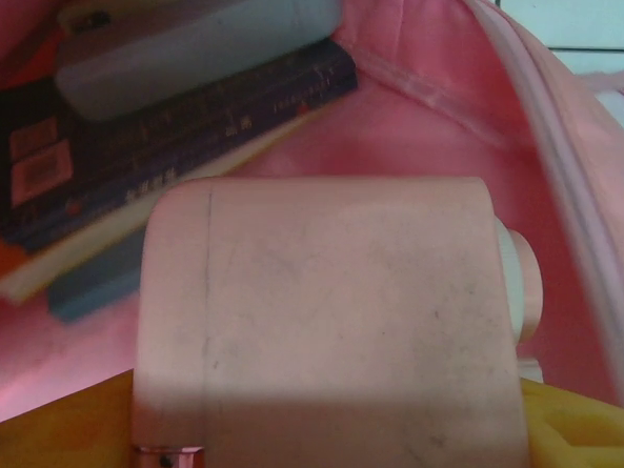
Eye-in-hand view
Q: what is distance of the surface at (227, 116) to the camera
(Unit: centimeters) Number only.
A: 20.8
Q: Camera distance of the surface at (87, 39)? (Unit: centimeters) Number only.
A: 20.8
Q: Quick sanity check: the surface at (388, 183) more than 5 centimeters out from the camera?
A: Yes.
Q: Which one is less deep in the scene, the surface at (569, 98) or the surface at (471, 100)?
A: surface at (569, 98)
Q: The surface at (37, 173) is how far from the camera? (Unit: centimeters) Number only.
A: 20.3
